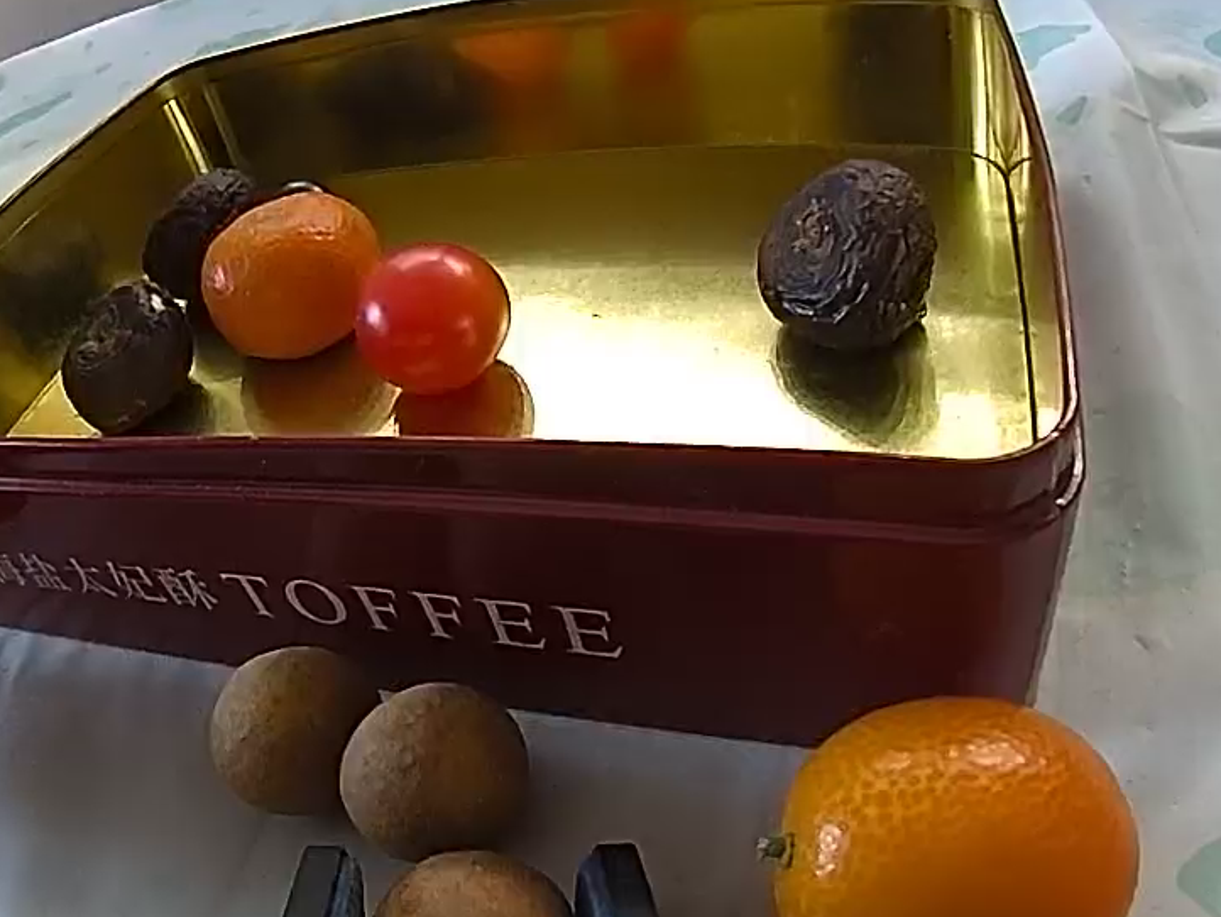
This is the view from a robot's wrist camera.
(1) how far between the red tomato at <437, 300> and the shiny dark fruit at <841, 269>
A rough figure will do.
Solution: 3 inches
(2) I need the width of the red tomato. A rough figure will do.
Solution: 1 inch
